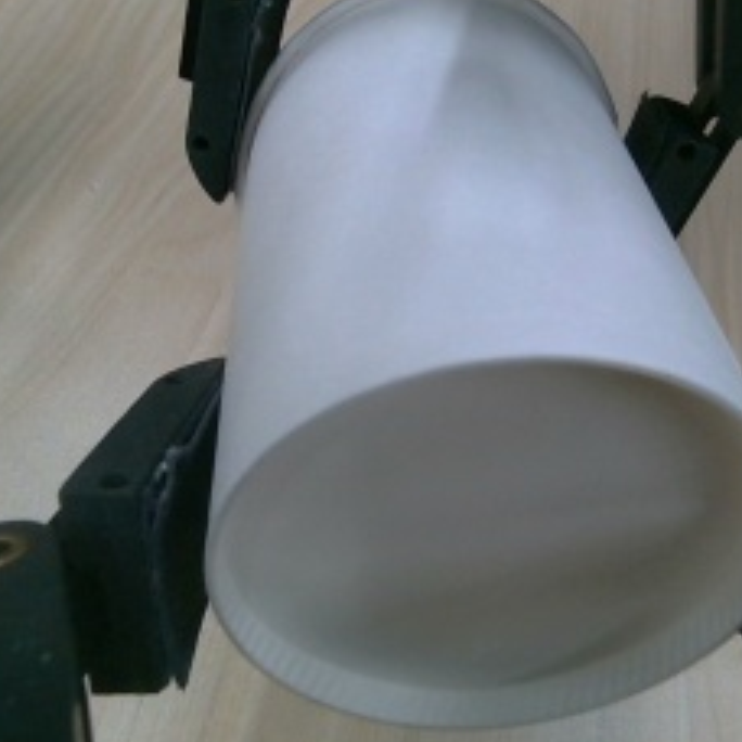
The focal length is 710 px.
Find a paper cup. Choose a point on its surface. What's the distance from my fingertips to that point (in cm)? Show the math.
Where the fingertips would meet: pixel (445, 402), depth ≈ 11.2 cm
Paper cup: pixel (509, 509), depth ≈ 6.8 cm
Forward = object depth − fingertip depth = 6.8 − 11.2 = -4.4 cm
Right of the fingertips ≈ 0.2 cm
Down from the fingertips ≈ 0.8 cm
Distance = √(forward² + right² + down²) = √((-4.4)² + 0.2² + 0.8²) = 4.5 cm
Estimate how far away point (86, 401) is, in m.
0.177
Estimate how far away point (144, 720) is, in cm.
14.2
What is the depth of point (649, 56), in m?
0.338
